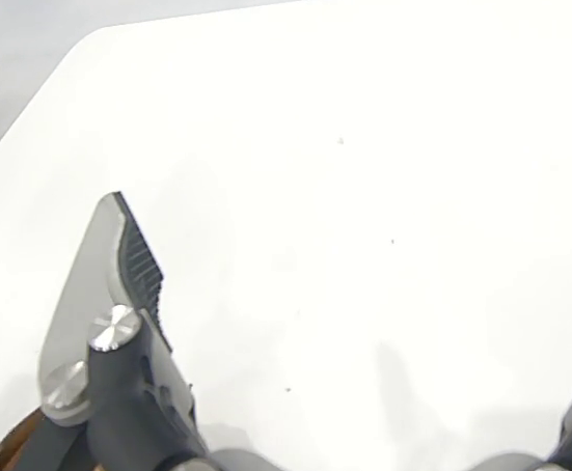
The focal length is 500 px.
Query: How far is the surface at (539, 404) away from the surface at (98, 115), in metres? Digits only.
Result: 0.552
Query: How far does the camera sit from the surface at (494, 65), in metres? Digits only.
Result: 0.353
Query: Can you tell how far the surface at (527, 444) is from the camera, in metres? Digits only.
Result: 0.242
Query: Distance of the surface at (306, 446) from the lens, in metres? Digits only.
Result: 0.301
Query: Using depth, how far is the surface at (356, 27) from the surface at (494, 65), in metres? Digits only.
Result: 0.155
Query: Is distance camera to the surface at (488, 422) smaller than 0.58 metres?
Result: Yes
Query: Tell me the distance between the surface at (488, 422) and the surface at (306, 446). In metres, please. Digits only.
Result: 0.104
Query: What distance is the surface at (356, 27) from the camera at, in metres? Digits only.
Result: 0.457
